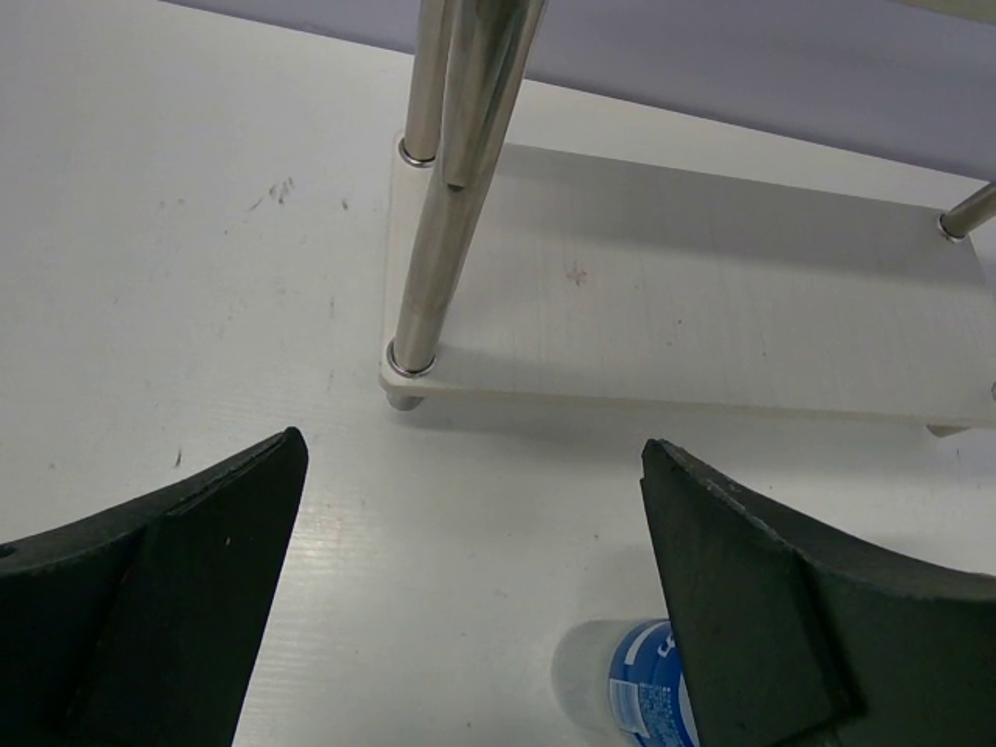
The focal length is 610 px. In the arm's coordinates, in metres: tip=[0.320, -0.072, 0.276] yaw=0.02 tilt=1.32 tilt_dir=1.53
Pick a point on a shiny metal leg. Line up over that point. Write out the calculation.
Shiny metal leg: at (420, 143)
Spot straight below the gripper: (388, 573)
Offset right in the image ≈ -0.009 m (measured in the arm's xy plane; from this camera angle, the point appears right of the landing spot)
Offset up in the image ≈ 0.267 m
Image right, in the arm's axes = (cos(yaw), sin(yaw)) = (cos(0.02), sin(0.02)) = (1.000, 0.020)
Image up, in the arm's axes = (-sin(yaw), cos(yaw)) = (-0.020, 1.000)
Move = offset right × image right + offset up × image up = -0.009 × (1.000, 0.020) + 0.267 × (-0.020, 1.000) = (-0.014, 0.267) m
New position = tip + move = (0.320, -0.072) + (-0.014, 0.267) = (0.306, 0.195) m
Distance to move = √((-0.014)² + 0.267²) = 0.267 m
Lined up to begin with (within 0.02 m)? 0.267 ≥ 0.02, so no
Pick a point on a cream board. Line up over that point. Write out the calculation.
Cream board: at (634, 284)
Spot straight below the gripper: (388, 573)
Offset right in the image ≈ 0.148 m
Offset up in the image ≈ 0.192 m
Image right, in the arm's axes = (cos(yaw), sin(yaw)) = (cos(0.02), sin(0.02)) = (1.000, 0.020)
Image up, in the arm's axes = (-sin(yaw), cos(yaw)) = (-0.020, 1.000)
Move = offset right × image right + offset up × image up = 0.148 × (1.000, 0.020) + 0.192 × (-0.020, 1.000) = (0.144, 0.195) m
New position = tip + move = (0.320, -0.072) + (0.144, 0.195) = (0.464, 0.123) m
Distance to move = √(0.144² + 0.195²) = 0.242 m
Lined up to begin with (within 0.02 m)? 0.242 ≥ 0.02, so no
